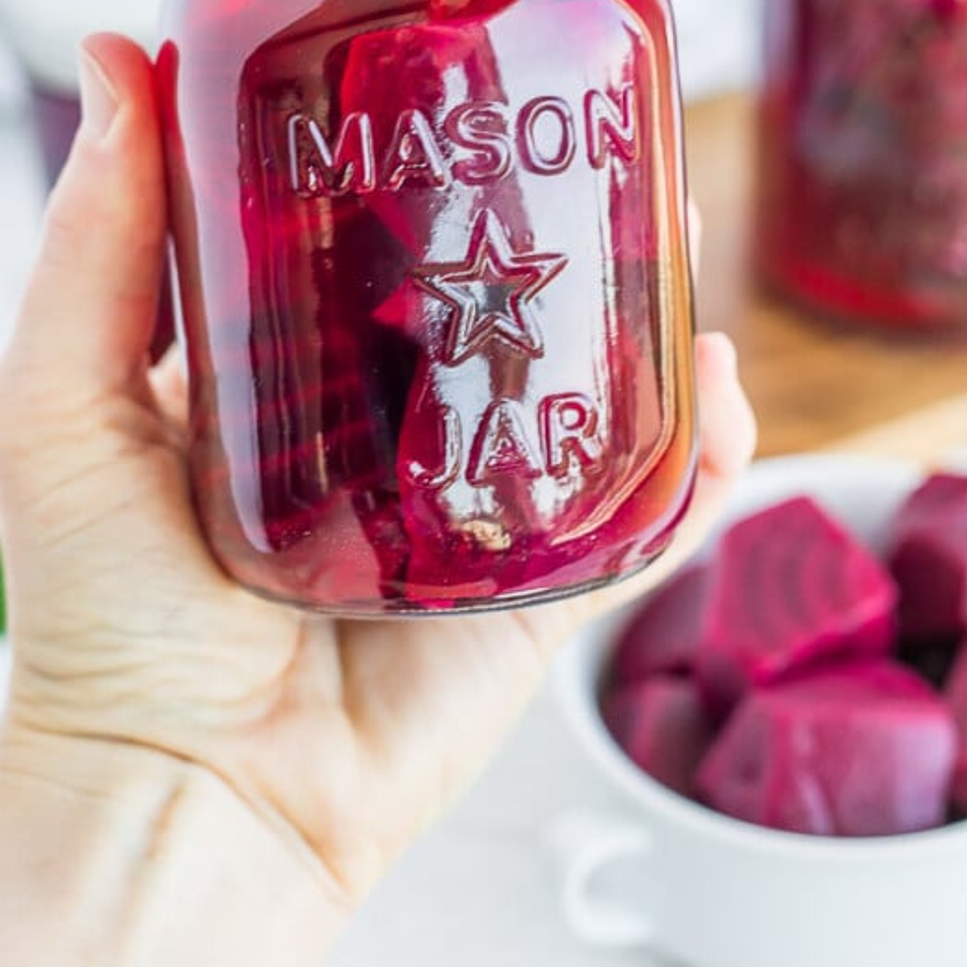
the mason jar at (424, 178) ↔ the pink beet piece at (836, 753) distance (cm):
15.4
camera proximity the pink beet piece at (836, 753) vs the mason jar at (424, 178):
mason jar
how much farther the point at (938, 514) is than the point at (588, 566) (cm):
12.6
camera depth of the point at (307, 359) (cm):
41.9
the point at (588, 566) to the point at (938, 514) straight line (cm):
14.5
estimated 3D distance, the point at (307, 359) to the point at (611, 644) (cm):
15.2
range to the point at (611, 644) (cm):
54.8
